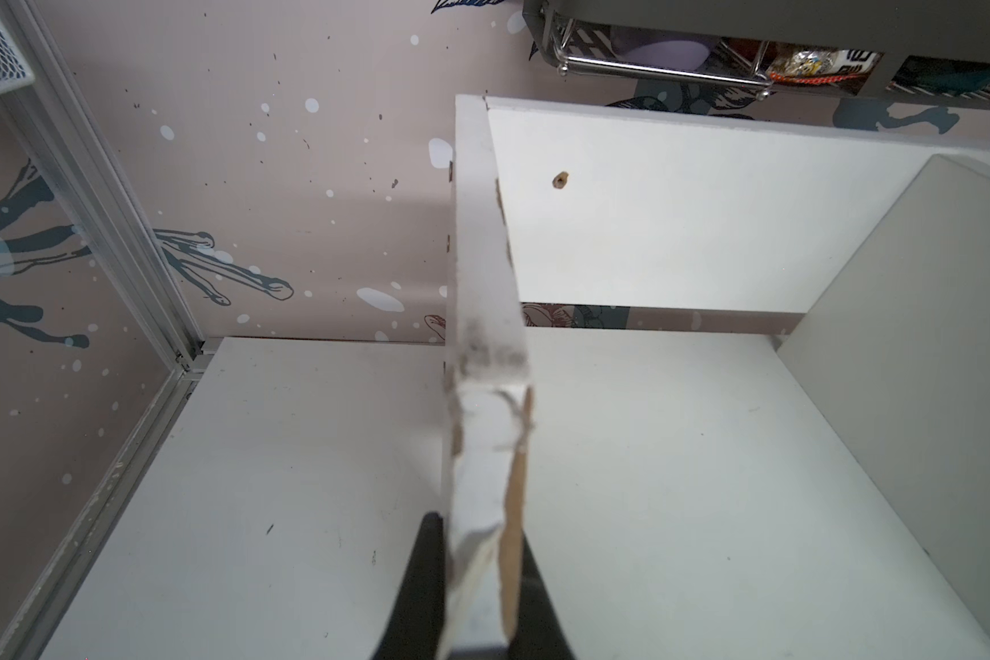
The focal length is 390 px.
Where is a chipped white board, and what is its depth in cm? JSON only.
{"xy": [702, 212], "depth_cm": 15.6}
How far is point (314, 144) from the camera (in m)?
0.401
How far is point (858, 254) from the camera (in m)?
0.173
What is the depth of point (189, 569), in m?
0.334
